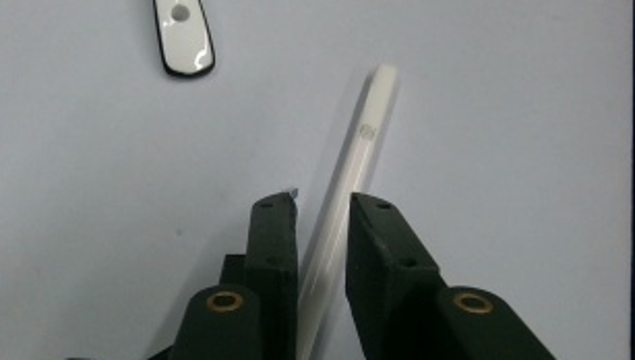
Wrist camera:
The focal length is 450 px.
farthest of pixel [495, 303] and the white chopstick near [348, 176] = white chopstick near [348, 176]
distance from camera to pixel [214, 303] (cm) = 7
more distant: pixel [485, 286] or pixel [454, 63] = pixel [454, 63]
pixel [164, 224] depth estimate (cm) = 13
